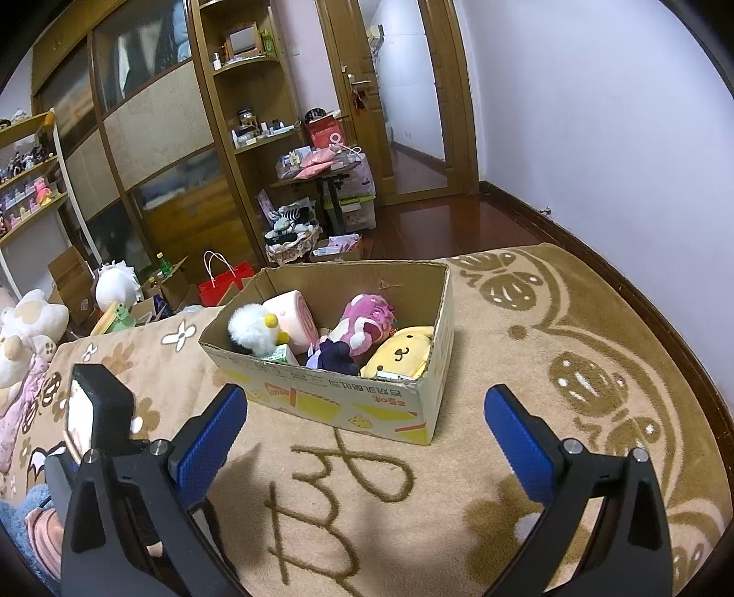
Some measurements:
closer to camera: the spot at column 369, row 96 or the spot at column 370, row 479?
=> the spot at column 370, row 479
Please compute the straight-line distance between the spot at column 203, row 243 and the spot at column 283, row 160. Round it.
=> 0.7m
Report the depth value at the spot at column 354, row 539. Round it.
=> 0.2m
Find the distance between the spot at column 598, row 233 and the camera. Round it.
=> 0.9m
